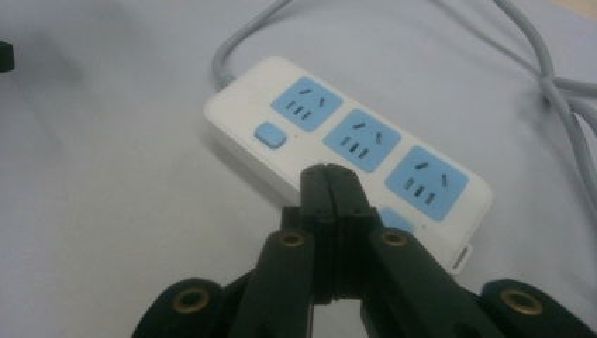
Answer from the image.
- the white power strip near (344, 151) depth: 6.8 inches
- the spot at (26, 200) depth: 7.6 inches
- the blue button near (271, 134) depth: 7.0 inches
